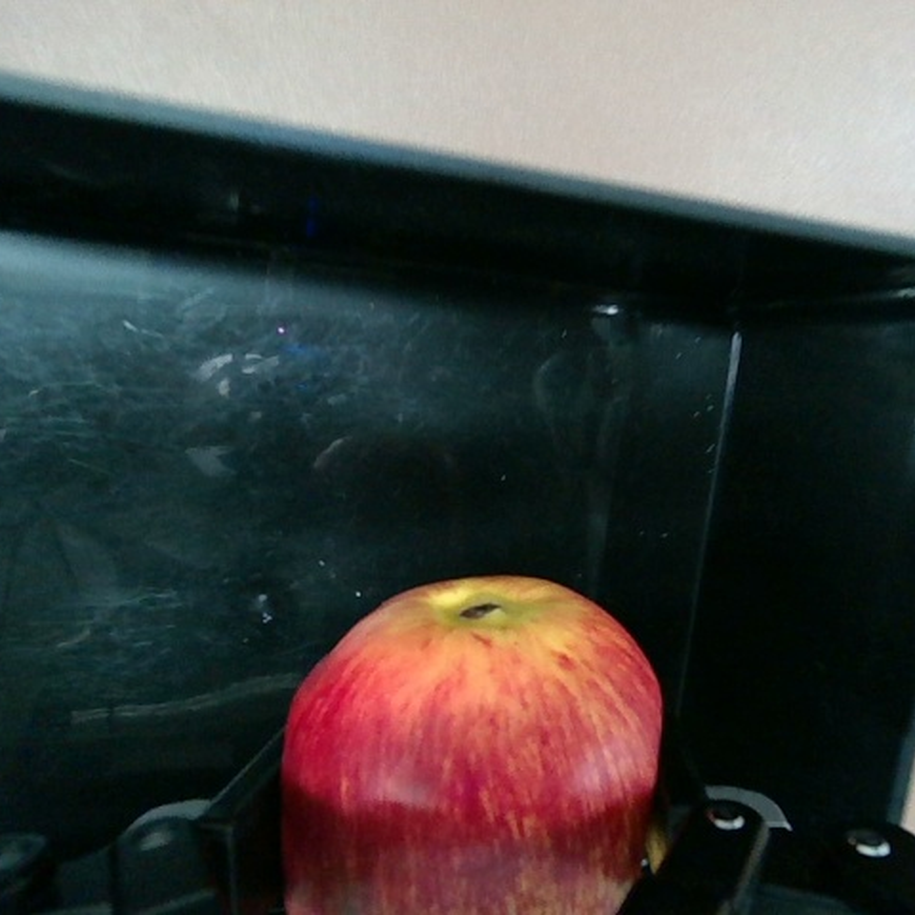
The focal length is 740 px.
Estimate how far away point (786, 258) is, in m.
0.173
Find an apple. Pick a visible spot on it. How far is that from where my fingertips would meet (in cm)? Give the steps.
Where the fingertips would meet: at (479, 745), depth ≈ 16.4 cm
Apple: at (471, 742), depth ≈ 11.3 cm
Forward = object depth − fingertip depth = 11.3 − 16.4 = -5.1 cm
Right of the fingertips ≈ 0.2 cm
Down from the fingertips ≈ -2.0 cm
Straight-line distance = √(forward² + right² + down²) = √((-5.1)² + 0.2² + (-2.0)²) = 5.5 cm
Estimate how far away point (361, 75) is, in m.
0.206
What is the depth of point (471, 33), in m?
0.211
